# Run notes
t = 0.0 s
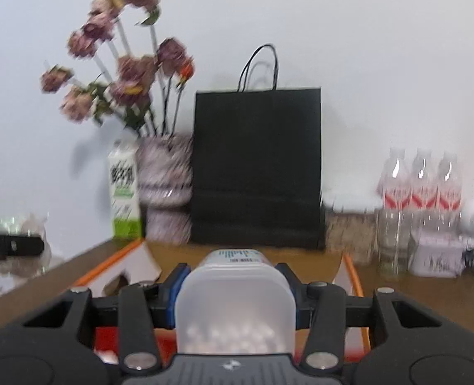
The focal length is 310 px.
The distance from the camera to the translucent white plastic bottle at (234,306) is 8.1 centimeters.
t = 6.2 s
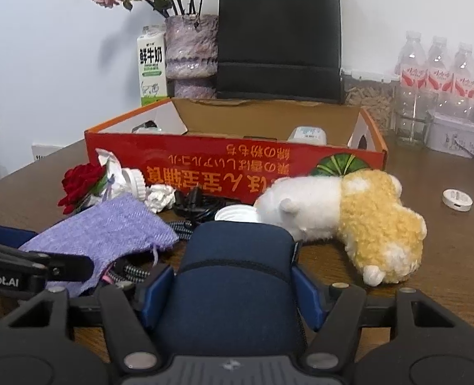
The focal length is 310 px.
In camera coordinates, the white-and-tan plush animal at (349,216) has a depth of 22.0 centimeters.
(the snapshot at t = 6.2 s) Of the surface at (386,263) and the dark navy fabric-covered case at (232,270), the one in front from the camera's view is the dark navy fabric-covered case at (232,270).
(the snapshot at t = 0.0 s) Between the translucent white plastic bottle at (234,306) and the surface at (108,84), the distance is 70.4 centimeters.
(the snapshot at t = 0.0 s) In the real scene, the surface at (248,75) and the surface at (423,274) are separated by 55.8 centimeters, point to point.
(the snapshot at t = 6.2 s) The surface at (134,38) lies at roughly 80.3 centimeters from the camera.
